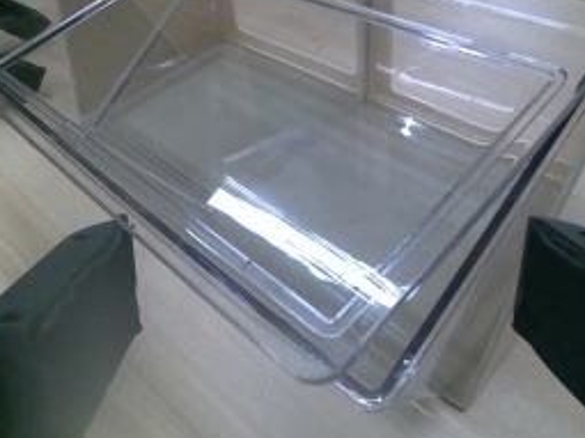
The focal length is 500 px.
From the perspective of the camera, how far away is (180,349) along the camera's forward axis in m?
0.20

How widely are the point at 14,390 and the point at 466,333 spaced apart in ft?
0.44

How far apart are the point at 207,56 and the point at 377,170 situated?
6.14 inches

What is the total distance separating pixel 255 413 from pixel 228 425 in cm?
1.0

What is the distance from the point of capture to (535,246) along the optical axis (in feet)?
0.30

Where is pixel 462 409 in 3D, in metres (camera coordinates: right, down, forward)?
(0.059, 0.066, 0.173)

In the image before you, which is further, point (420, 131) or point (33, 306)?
point (420, 131)

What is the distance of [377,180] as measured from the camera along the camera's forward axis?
253mm

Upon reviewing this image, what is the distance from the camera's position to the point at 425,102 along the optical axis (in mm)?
279

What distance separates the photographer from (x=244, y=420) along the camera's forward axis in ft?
0.59

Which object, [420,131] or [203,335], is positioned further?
[420,131]

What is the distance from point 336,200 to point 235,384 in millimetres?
102

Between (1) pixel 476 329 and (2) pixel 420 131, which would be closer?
(1) pixel 476 329

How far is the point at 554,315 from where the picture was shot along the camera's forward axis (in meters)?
0.09

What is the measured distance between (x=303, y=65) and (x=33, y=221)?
186 mm

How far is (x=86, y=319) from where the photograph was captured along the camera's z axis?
0.249ft

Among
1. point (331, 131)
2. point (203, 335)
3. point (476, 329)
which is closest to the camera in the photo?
point (476, 329)

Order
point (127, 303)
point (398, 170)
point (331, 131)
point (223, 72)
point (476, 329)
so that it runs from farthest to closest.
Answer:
point (223, 72) → point (331, 131) → point (398, 170) → point (476, 329) → point (127, 303)

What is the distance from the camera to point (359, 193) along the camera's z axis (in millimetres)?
248

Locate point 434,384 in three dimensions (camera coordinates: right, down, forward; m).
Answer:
(0.050, 0.059, 0.179)

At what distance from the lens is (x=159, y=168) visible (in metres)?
0.28

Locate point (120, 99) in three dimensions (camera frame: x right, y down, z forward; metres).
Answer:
(-0.109, -0.076, 0.313)

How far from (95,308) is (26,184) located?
23.8cm
